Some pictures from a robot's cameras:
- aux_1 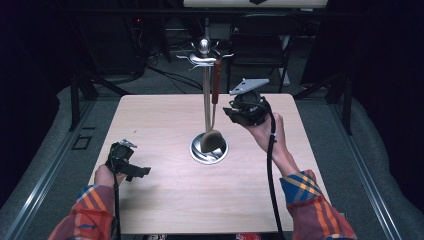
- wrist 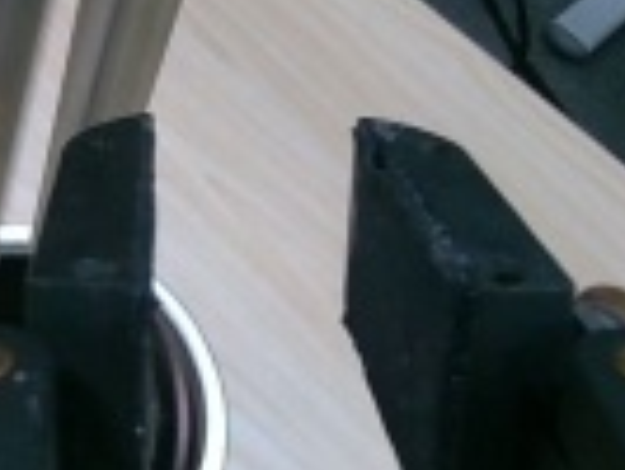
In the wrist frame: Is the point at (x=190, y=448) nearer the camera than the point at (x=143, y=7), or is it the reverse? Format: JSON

{"result": "point at (x=143, y=7)"}

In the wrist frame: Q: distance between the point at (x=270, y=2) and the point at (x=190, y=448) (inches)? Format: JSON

{"result_in": 9}

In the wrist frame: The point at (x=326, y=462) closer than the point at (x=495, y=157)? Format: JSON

{"result": true}

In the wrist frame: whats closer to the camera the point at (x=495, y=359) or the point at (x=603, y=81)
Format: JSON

{"result": "point at (x=495, y=359)"}

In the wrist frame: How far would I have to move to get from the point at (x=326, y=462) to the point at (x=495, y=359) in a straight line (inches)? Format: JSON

{"result_in": 13}

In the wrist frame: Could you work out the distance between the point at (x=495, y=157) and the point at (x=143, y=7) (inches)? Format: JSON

{"result_in": 13}

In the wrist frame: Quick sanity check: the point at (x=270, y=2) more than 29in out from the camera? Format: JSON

{"result": false}

